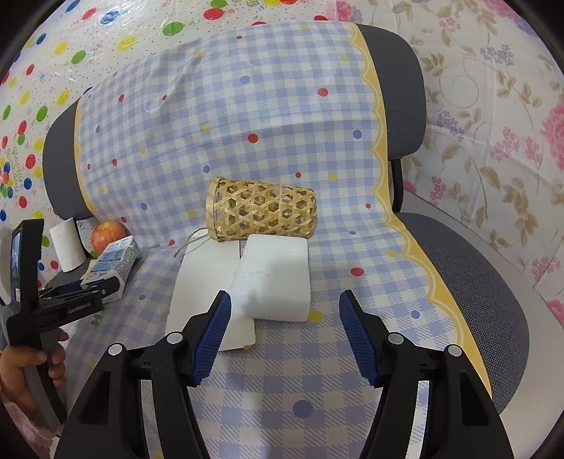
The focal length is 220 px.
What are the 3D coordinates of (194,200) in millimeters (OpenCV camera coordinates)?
(-150, -68, 338)

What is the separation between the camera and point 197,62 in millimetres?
235

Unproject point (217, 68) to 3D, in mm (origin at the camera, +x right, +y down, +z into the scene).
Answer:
(-102, -264, 245)

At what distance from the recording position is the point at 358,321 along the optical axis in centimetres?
8.7

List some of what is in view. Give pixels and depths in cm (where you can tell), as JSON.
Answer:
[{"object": "woven bamboo basket", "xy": [263, 215], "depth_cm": 25.9}, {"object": "white foam block", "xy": [273, 279], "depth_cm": 19.5}, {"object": "floral curtain", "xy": [493, 124]}]

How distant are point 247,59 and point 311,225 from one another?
0.276 meters

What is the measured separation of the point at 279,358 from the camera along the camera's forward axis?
163 millimetres

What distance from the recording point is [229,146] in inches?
11.85

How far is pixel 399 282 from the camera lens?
0.696ft

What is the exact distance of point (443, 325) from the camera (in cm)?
15.6

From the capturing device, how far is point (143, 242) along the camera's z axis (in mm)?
370

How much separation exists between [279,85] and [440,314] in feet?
1.177

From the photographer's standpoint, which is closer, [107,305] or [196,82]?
[107,305]

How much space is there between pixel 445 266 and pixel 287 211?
210mm

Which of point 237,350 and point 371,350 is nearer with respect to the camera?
point 371,350

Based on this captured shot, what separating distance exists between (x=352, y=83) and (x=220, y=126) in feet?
0.704

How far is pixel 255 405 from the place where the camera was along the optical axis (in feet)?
0.423
